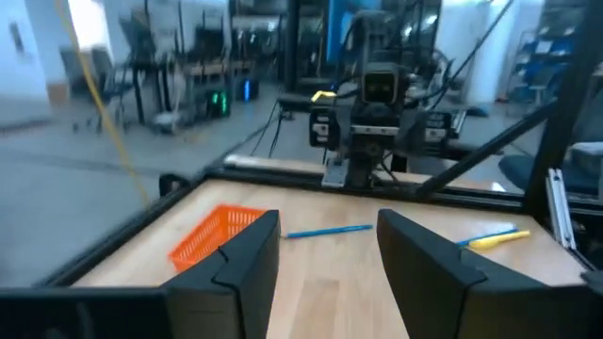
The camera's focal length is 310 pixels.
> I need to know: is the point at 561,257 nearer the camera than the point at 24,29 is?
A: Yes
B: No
A
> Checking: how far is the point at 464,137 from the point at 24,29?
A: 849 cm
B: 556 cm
B
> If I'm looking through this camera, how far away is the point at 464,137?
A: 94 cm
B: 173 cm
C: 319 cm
A
